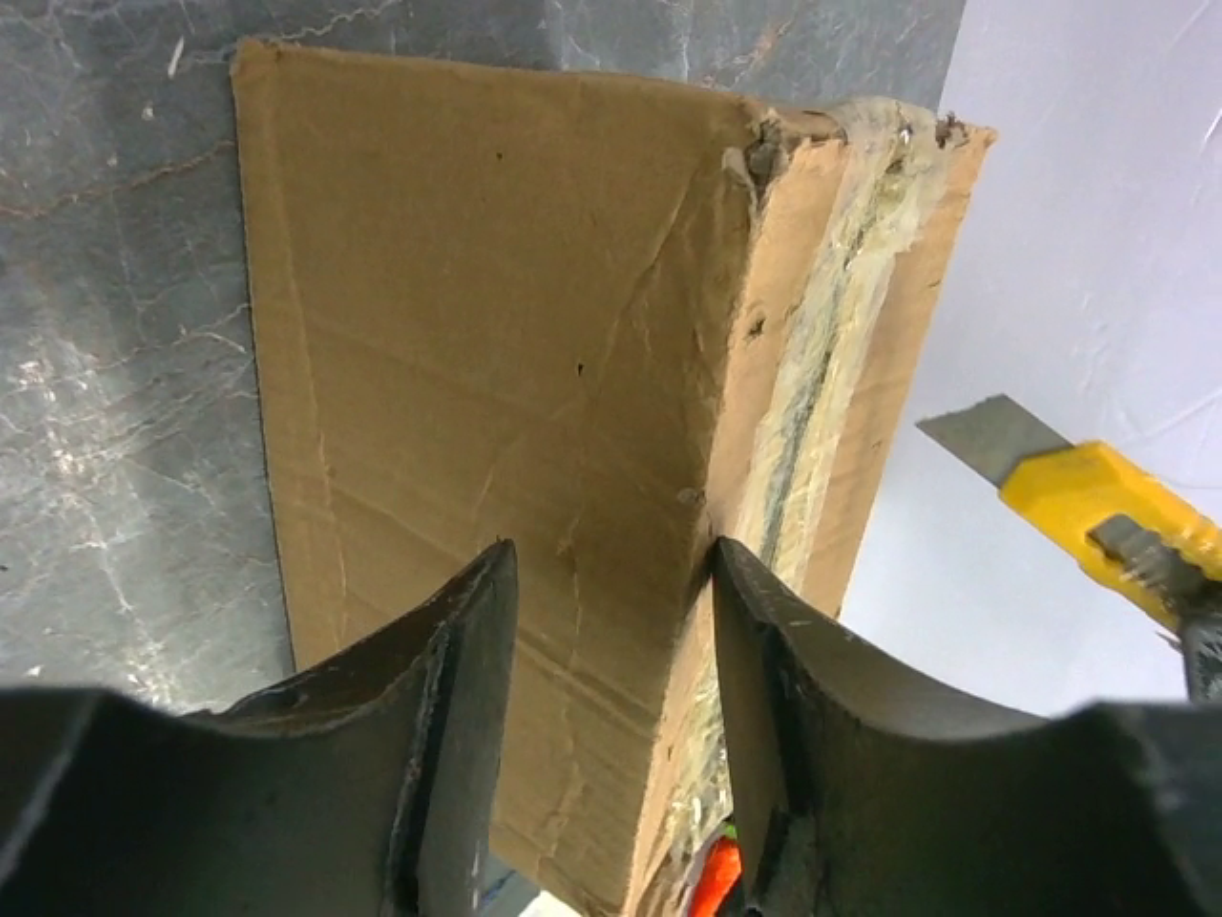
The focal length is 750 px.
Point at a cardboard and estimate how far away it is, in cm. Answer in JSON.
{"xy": [554, 300], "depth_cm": 12.3}
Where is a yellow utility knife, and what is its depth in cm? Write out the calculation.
Position in the image: (1131, 533)
Edges: (1074, 555), (1151, 476)
Size in the image = √((1151 − 1074)² + (555 − 476)²) = 110 px
Actual size ≈ 2.0 cm
Distance from the camera = focal length × actual size / size in the image = 750 × 2.0 / 110 = 13.6 cm
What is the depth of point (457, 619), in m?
0.100
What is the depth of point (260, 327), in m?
0.187
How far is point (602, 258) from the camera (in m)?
0.115
